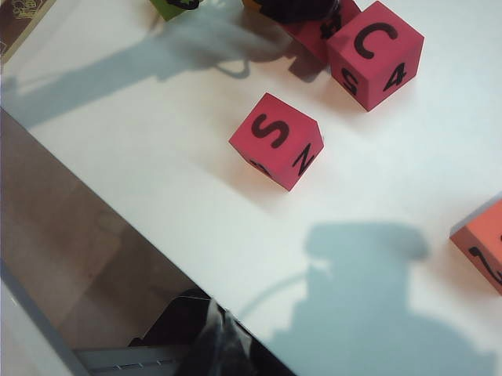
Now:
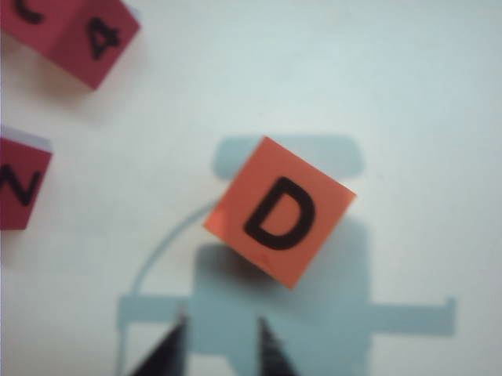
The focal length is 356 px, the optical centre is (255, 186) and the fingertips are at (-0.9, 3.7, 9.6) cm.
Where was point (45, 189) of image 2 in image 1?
[312, 169]
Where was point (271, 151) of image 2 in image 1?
out of view
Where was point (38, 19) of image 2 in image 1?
[369, 56]
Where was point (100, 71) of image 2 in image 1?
[379, 99]
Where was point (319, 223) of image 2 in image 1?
out of view
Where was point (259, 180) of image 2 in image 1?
out of view
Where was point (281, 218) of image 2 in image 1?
out of view
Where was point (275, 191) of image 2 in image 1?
out of view
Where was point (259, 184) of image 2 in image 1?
out of view
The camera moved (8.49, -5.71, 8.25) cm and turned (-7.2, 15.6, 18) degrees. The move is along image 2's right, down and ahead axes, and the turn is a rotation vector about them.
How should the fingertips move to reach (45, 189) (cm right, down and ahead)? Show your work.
Same point in image 1: (312, 169)
Lens distortion: small
With the camera's turn undone = (312, 169) rotated by (7.2, -15.6, -18) degrees = (201, 122)
Disparity in x = 201 - 45 = 156 px
Pixels from centre = 201 - 255 = -54 px
Depth = (focal length × move right - pixels from centre × move ahead) / disparity = (356 × 8.49 - (-54) × 8.25) / 156 = (3022.44 - (-445.5)) / 156 = 3467.94 / 156 = 22.2 cm
Right of the camera = (x - centre x) × depth / focal length = (45 - 255) × 22.2 / 356 = -13.1 cm
Down from the camera = (y - centre y) × depth / focal length = (189 - 186) × 22.2 / 356 = 0.2 cm
Offset = (right, down, depth) - fingertips = (-13.1, 0.2, 22.2) - (-0.9, 3.7, 9.6) = (-12.2, -3.5, 12.6) cm
If I closed now, would that point be between the fingertips? no
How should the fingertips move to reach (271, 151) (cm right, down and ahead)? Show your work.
Same point in image 1: out of view, so can't triangulate
Depth ≈ 16.4 cm
Right of the camera = (x - centre x) × depth / focal length = (271 - 255) × 16.4 / 356 = 0.7 cm
Down from the camera = (y - centre y) × depth / focal length = (151 - 186) × 16.4 / 356 = -1.6 cm
Offset = (right, down, depth) - fingertips = (0.7, -1.6, 16.4) - (-0.9, 3.7, 9.6) = (1.6, -5.3, 6.8) cm
If I closed now, would that point be between the fingertips? no
